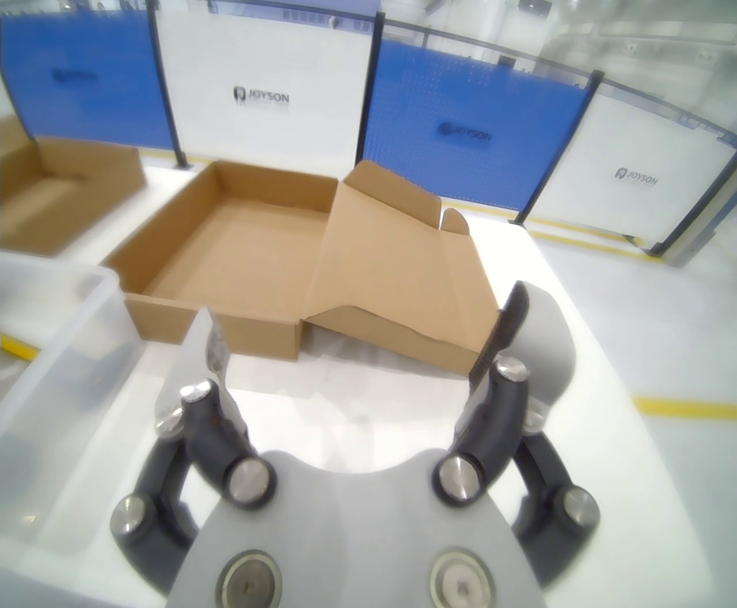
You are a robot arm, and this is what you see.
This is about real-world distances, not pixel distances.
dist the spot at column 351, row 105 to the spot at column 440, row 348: 86.7 inches.
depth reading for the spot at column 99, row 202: 16.0 inches.
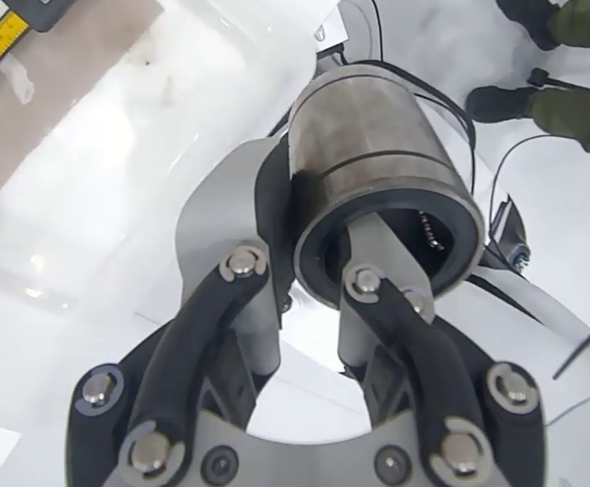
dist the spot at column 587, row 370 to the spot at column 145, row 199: 15.9 inches.
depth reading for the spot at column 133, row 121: 11.4 inches.
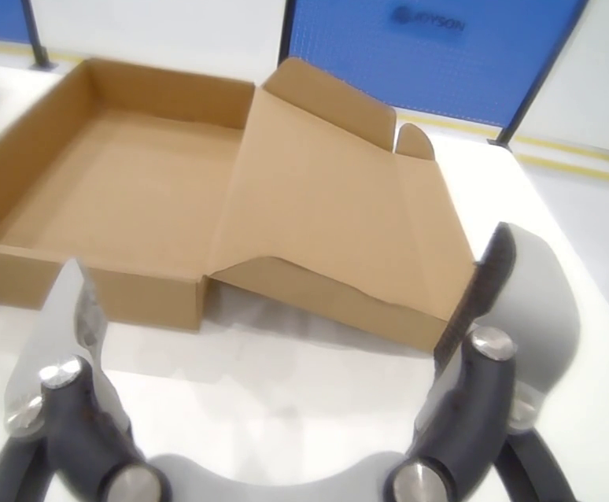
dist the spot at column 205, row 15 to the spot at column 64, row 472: 95.8 inches.
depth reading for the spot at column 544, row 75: 88.1 inches.
